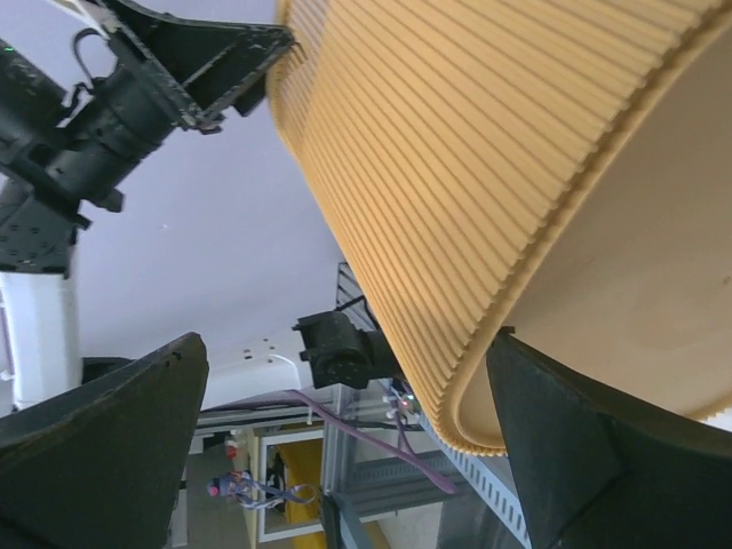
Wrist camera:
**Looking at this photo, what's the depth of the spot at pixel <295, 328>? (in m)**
0.603 m.

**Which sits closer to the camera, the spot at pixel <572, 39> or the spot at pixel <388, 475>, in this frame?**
The spot at pixel <572, 39>.

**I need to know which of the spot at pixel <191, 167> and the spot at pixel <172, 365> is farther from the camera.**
The spot at pixel <191, 167>.

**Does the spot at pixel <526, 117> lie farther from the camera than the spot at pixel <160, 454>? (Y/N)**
Y.

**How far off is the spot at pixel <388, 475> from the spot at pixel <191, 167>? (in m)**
0.814 m.

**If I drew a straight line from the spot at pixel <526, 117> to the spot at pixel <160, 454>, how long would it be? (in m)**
0.124 m.

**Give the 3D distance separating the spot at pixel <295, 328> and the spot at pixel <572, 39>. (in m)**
0.515 m.

